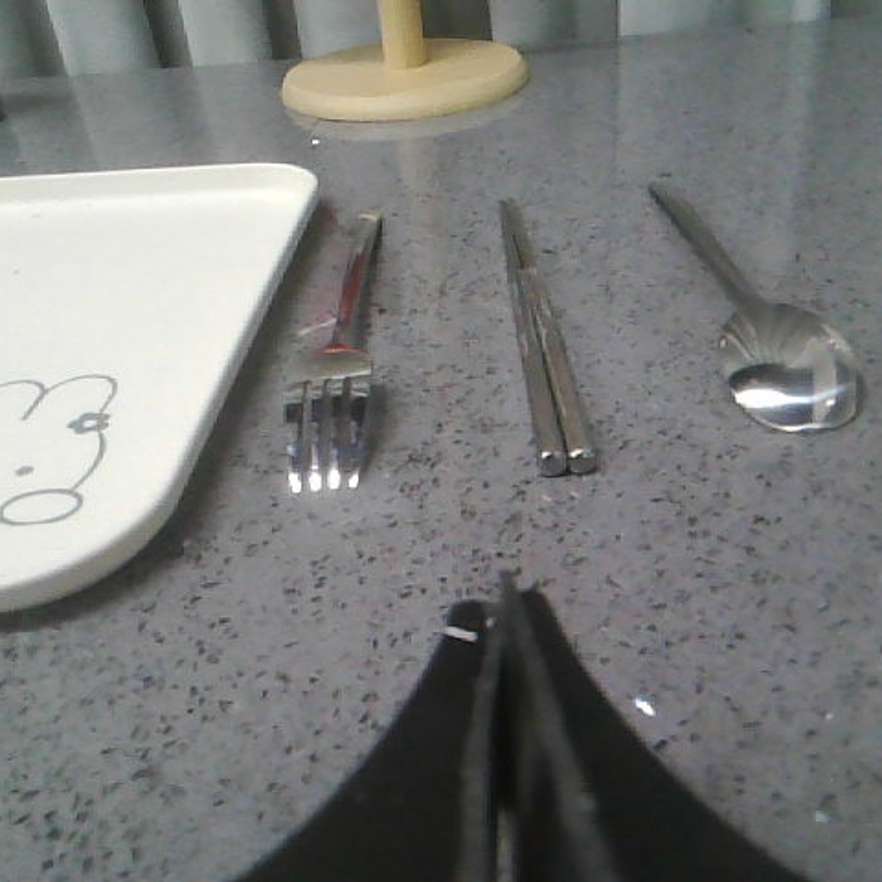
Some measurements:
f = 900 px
how much do we shift the wrist sideways to center the fingers on the rabbit drawing seen at x=6, y=451
In centimeters, please. Digits only. Positive means right.
-13.6

Looking down the gripper's axis, how far ahead of the tips is the rabbit drawing seen at x=6, y=451 (centimeters)? Digits only.
13.3

